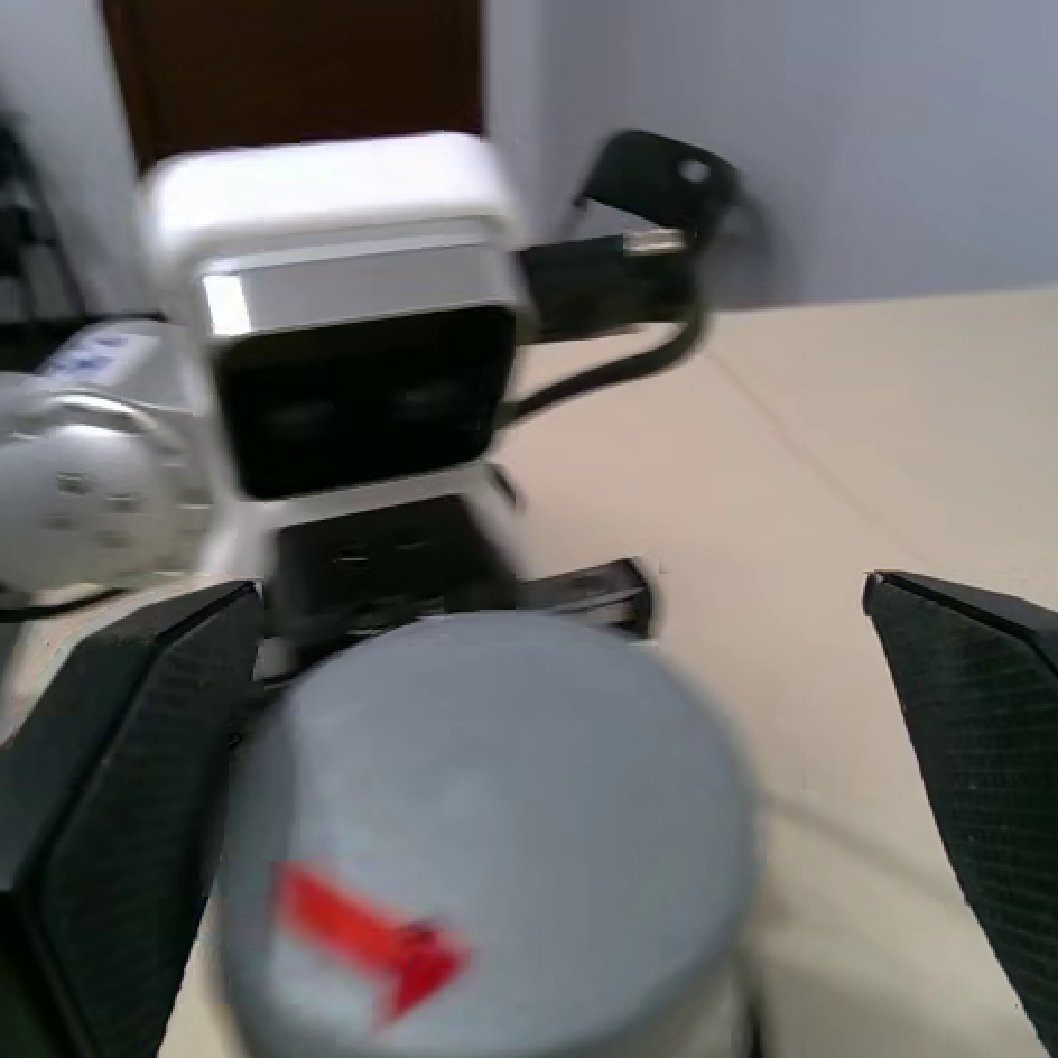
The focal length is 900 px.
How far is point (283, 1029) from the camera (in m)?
0.068
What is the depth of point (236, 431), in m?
0.124
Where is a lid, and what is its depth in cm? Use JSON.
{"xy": [485, 886], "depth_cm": 7.3}
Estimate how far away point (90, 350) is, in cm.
22.7
